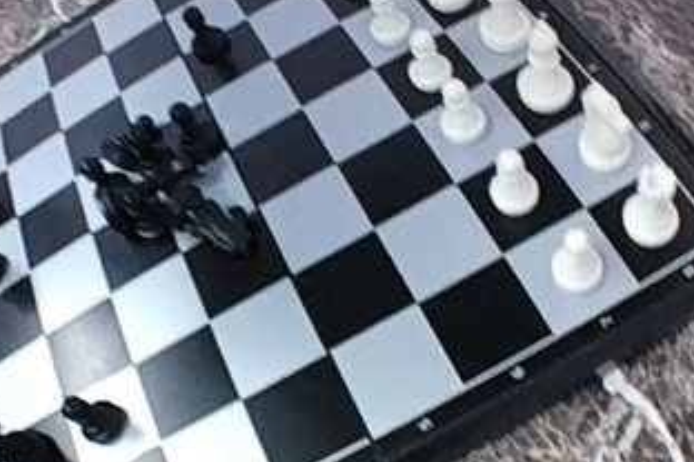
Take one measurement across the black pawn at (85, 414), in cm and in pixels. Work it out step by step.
Physical size ≈ 2.1 cm
Opposite edges: (66, 405), (121, 432)
Apparent size = √((121 − 66)² + (432 − 405)²) = 61 px
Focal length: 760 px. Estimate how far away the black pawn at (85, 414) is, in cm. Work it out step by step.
Distance = focal length × physical size / apparent size = 760 × 2.1 / 61 = 26.2 cm
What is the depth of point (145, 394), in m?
0.259
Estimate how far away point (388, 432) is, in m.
0.227
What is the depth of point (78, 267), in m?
0.290
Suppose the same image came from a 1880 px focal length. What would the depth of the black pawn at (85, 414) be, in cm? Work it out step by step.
Distance = focal length × physical size / apparent size = 1880 × 2.1 / 61 = 64.7 cm
